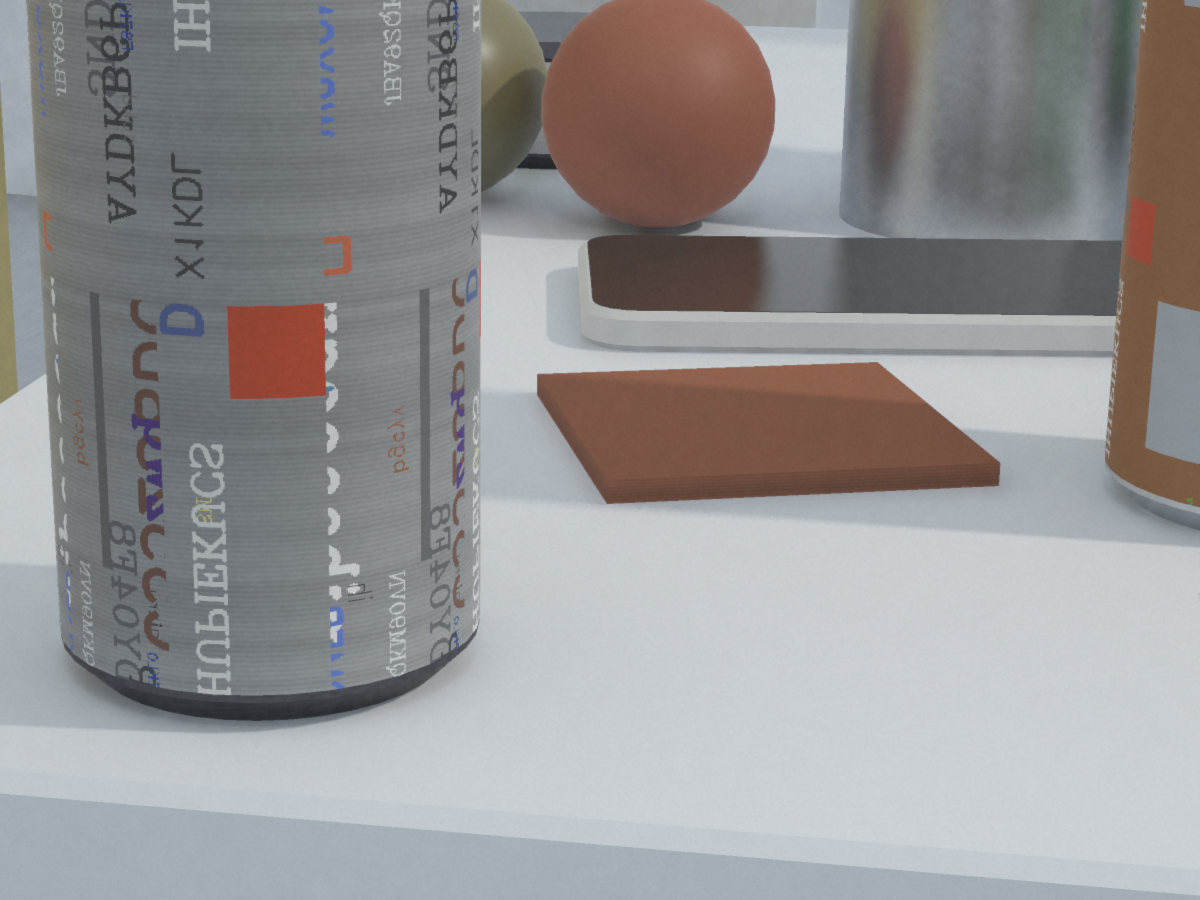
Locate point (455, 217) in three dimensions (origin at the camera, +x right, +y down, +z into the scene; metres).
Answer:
(-0.017, -0.027, 0.272)

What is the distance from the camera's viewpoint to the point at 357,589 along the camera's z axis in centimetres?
27.3

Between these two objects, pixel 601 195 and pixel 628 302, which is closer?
pixel 628 302

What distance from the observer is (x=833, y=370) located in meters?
0.425

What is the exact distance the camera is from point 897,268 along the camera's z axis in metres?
0.490

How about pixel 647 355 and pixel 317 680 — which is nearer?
pixel 317 680

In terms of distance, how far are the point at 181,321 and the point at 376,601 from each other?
4.1 centimetres

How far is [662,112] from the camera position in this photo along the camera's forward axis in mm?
535

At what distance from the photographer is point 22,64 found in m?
4.094

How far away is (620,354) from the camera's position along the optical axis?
0.449 meters

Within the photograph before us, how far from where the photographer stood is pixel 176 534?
26.8 cm

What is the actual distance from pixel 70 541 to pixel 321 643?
0.111ft

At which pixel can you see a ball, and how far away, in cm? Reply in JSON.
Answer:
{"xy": [658, 110], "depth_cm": 53.5}

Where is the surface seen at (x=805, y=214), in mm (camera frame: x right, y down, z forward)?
(52, -60, 588)

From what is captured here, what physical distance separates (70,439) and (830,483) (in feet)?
0.444

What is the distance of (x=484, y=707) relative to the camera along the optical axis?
283mm

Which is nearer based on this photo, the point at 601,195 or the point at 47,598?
the point at 47,598

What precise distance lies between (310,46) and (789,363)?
0.206 m
